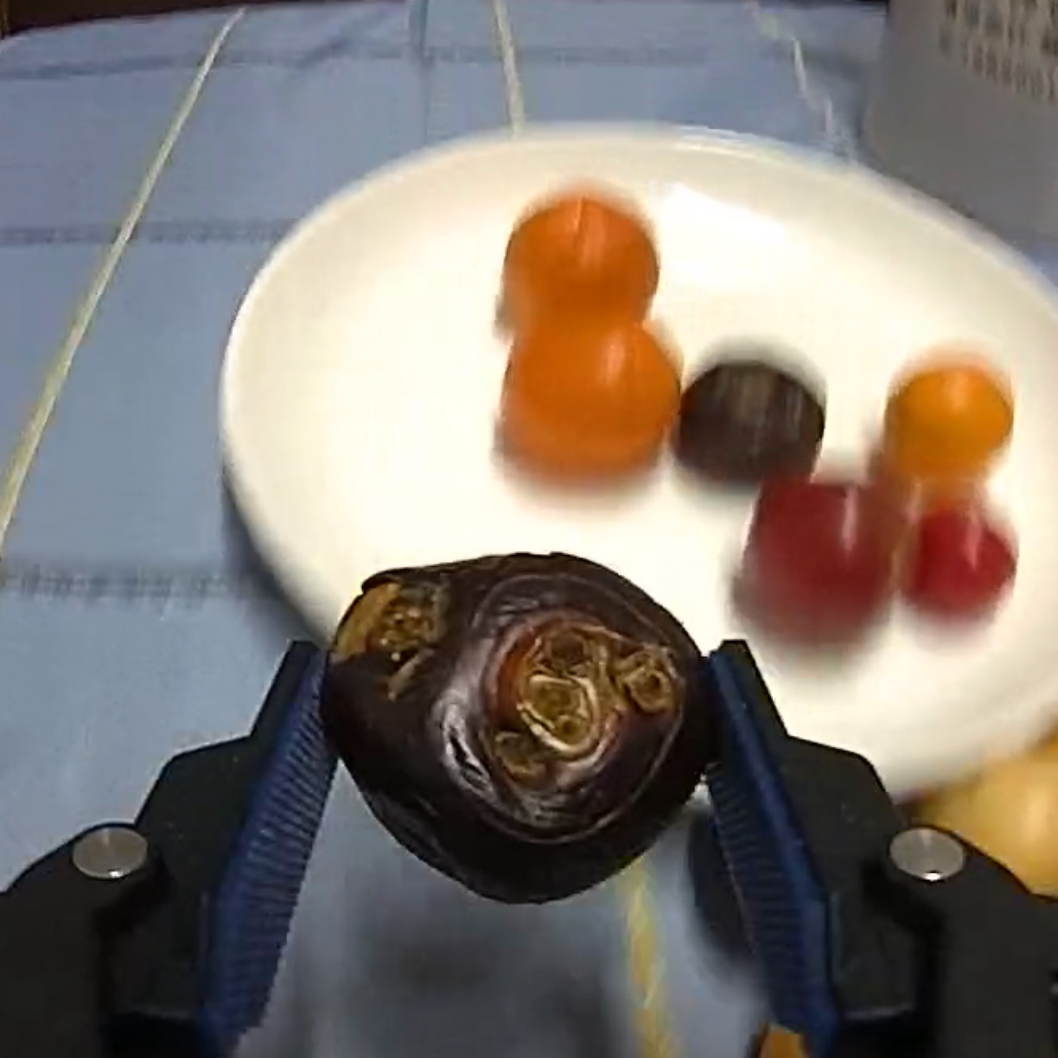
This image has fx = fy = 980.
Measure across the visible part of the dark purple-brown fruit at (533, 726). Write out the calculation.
True size ≈ 4.5 cm
Endpoints: (362, 590), (663, 830)
Size in the image = √((663 - 362)² + (830 - 590)²) = 385 px
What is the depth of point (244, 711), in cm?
20.9
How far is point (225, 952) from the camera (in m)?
0.067
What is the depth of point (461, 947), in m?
0.173
